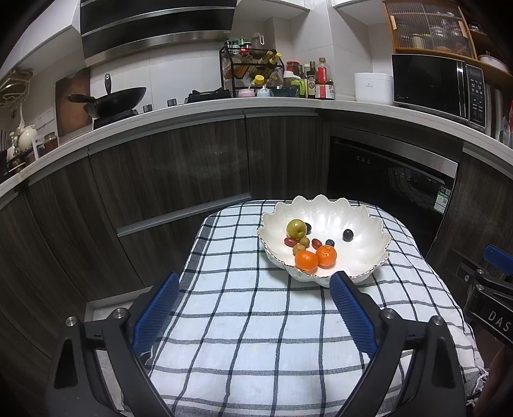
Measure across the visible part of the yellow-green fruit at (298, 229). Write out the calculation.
True size: about 4.6 cm
Endpoints: (287, 225), (306, 232)
Size in the image = sqrt((306 - 287)^2 + (232 - 225)^2) = 20 px
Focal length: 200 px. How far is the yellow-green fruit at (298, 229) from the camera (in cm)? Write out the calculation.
Distance from the camera = focal length * true size / size in the image = 200 * 4.6 / 20 = 46.0 cm
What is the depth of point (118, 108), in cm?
58.8
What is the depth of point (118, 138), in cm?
50.5
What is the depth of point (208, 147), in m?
0.671
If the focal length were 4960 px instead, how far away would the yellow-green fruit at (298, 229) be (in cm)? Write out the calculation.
Distance from the camera = focal length * true size / size in the image = 4960 * 4.6 / 20 = 1140.8 cm
